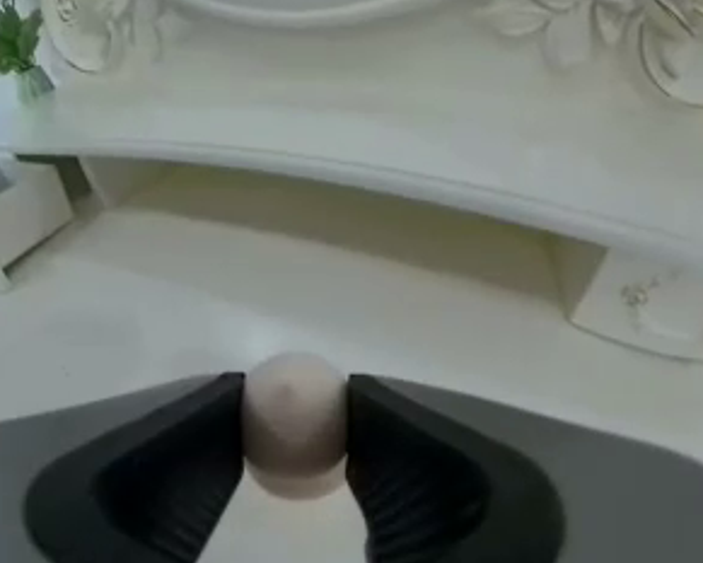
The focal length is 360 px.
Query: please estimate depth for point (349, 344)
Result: 21.7 cm
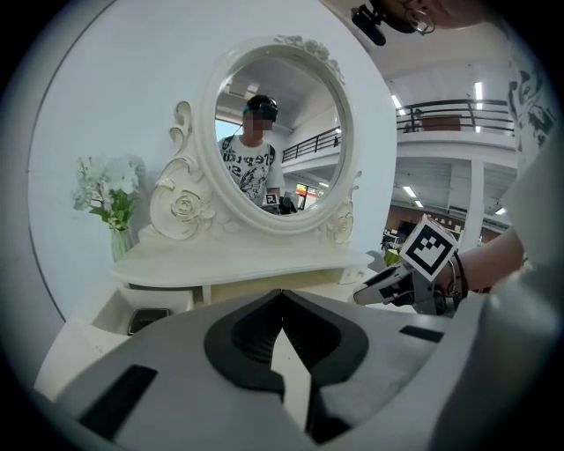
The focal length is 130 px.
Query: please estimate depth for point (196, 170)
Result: 24.4 cm
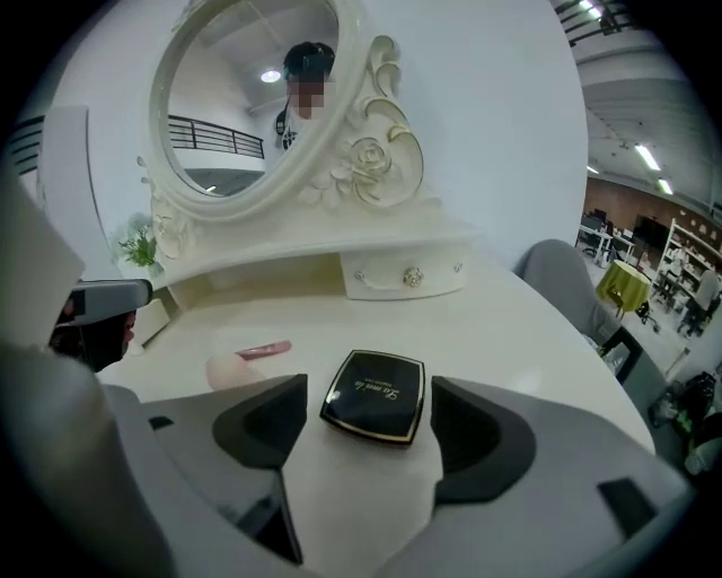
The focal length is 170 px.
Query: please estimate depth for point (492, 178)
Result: 23.1 cm
